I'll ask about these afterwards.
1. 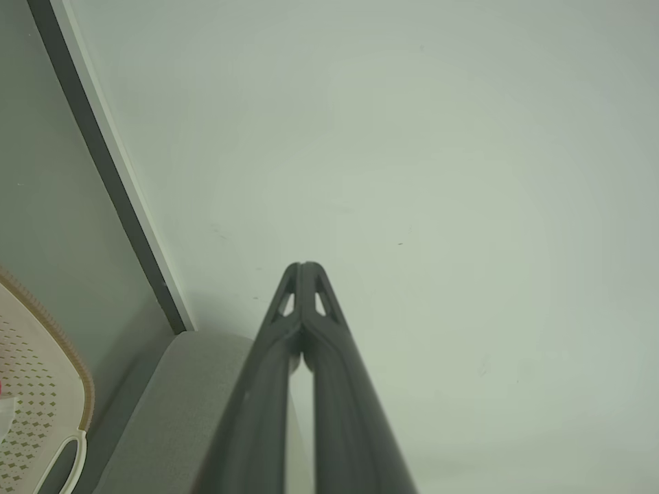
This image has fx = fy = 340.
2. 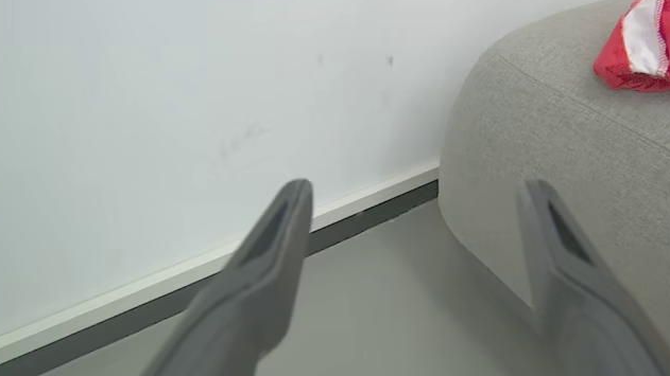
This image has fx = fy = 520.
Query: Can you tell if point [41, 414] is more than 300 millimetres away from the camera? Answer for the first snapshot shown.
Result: Yes
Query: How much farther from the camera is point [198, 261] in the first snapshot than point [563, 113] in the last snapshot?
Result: 308 millimetres
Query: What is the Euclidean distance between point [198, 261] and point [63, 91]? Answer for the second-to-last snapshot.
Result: 398 millimetres
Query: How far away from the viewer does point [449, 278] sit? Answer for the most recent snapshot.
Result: 668 millimetres
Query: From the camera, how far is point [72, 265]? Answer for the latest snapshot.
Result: 577 millimetres
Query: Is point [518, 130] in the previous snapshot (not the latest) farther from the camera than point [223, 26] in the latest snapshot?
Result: Yes
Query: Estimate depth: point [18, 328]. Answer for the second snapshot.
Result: 587 millimetres
